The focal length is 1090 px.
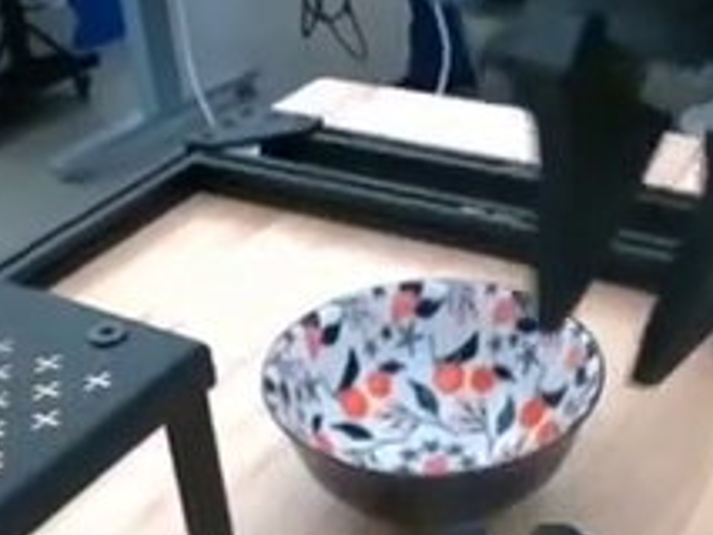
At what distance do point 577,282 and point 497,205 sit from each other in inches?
11.38

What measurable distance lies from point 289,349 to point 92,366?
0.159 m

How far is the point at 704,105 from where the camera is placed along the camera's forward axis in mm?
262

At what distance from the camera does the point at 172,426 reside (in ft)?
0.862

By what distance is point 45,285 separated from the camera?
1.890ft

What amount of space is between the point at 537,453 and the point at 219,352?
0.677 ft

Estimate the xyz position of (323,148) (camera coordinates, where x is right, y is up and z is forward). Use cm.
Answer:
(-1.9, 7.0, 67.2)

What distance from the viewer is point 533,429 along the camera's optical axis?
1.327 feet

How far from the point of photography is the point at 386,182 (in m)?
0.651

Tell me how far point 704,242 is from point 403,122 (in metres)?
0.453

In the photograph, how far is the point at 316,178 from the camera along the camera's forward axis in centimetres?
62.6

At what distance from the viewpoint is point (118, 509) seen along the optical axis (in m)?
0.416

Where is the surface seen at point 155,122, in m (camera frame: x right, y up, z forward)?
(-0.532, 0.379, 2.991)

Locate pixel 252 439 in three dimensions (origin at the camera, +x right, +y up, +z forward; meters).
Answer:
(-0.043, -0.072, 0.448)

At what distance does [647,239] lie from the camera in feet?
1.767

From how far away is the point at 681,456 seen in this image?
41.7 centimetres
